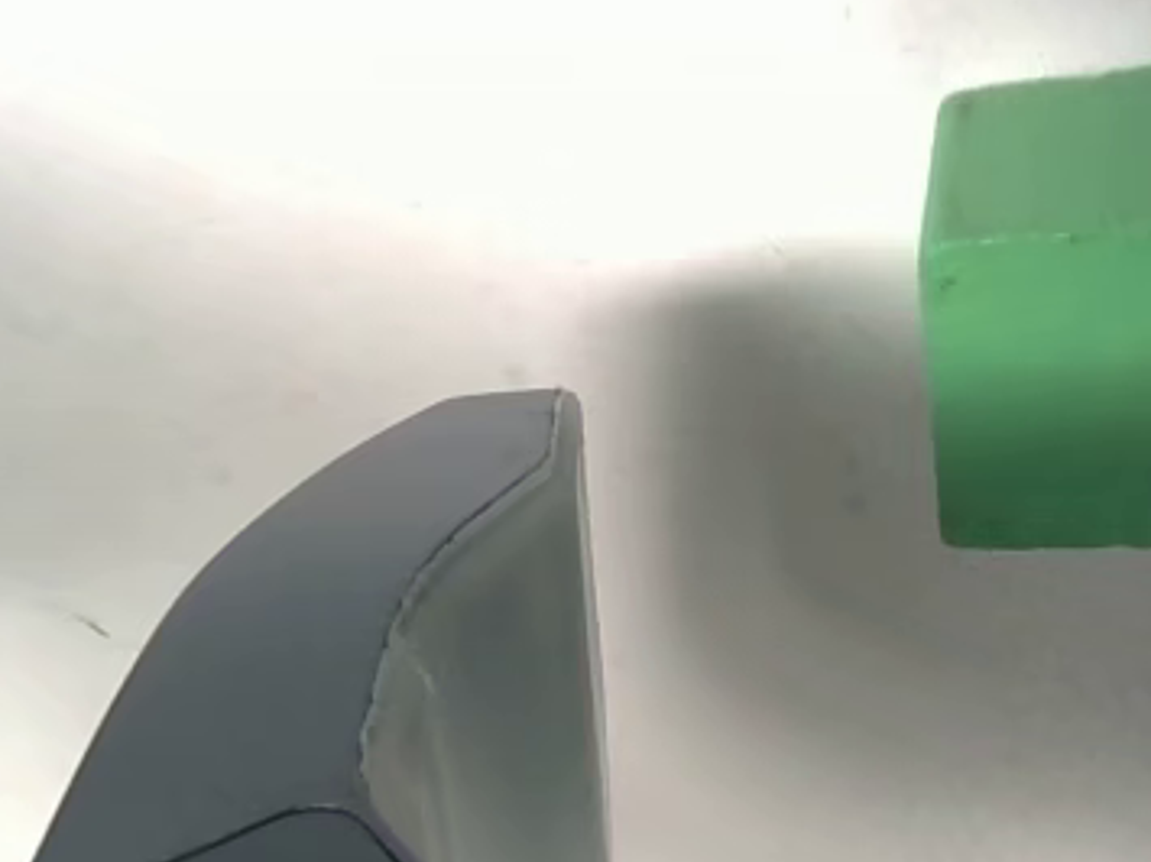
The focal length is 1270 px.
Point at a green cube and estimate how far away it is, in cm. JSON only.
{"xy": [1136, 299], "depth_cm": 12.2}
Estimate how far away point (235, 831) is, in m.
0.075
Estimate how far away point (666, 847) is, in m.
0.266
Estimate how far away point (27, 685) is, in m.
0.290
